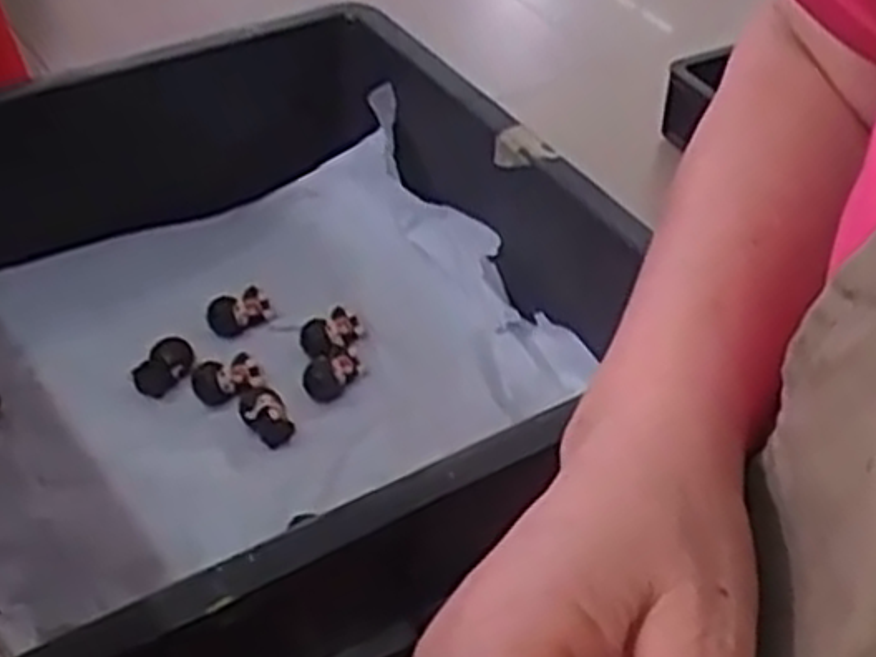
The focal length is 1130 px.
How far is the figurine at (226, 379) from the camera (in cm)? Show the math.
Opposite edges: (193, 392), (255, 361)
Actual size: about 4.2 cm
Apparent size = sqrt((255 - 193)^2 + (392 - 361)^2) = 69 px
Depth = focal length * actual size / apparent size = 1130 * 4.2 / 69 = 68.8 cm
